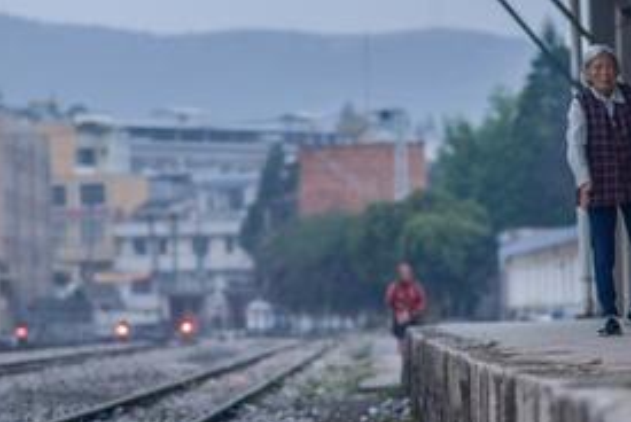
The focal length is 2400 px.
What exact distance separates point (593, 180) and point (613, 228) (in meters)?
0.41

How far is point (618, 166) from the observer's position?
1439 centimetres

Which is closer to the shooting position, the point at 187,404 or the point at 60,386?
the point at 187,404

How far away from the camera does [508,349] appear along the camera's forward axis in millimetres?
14004

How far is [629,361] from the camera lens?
32.8 ft

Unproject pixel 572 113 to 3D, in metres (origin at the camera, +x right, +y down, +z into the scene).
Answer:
(1.53, -0.58, 14.32)

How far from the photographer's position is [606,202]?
1438cm

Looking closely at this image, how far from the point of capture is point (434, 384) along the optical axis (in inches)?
711

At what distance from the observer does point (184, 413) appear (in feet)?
94.6

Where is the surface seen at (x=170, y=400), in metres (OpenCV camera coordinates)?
(-2.00, 2.62, 33.38)

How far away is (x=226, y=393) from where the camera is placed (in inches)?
1411

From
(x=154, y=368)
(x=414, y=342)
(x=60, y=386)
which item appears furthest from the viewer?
(x=154, y=368)

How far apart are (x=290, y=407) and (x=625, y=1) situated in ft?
23.3

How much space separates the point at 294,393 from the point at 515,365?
24.9 m

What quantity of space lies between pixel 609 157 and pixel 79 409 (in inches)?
632

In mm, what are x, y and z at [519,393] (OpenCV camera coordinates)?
(720, 643, 8524)

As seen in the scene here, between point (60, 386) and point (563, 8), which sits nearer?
point (563, 8)

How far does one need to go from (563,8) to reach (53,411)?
780 centimetres

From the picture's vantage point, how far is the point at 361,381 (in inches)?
1460

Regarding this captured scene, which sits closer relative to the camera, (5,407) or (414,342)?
(414,342)

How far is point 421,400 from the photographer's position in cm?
2267

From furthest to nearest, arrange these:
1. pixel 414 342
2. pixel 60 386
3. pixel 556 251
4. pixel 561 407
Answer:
pixel 556 251 → pixel 60 386 → pixel 414 342 → pixel 561 407

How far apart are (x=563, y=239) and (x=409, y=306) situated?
30.0m
